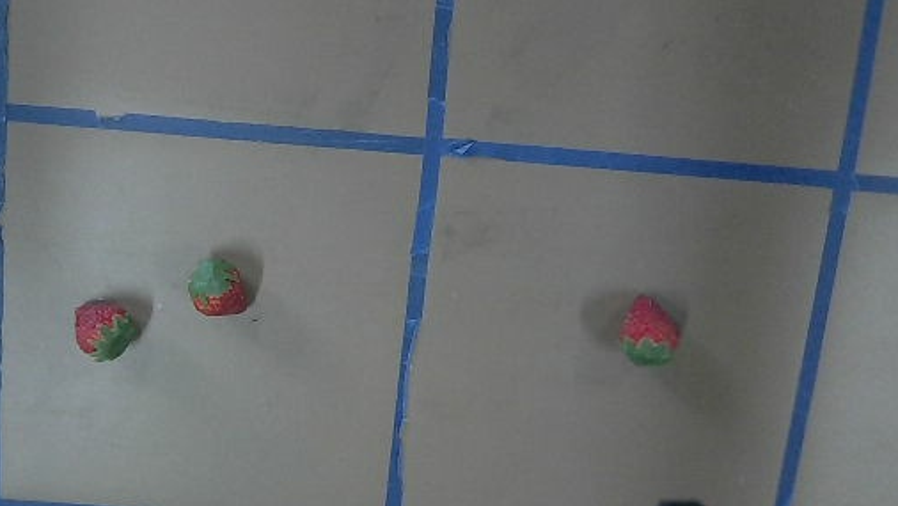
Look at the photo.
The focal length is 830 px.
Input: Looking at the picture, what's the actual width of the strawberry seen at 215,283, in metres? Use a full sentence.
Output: The estimated width of the strawberry seen at 215,283 is 0.03 metres.
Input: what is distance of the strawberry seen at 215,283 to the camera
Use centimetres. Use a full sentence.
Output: Measured from the camera, the strawberry seen at 215,283 is 45 centimetres away.
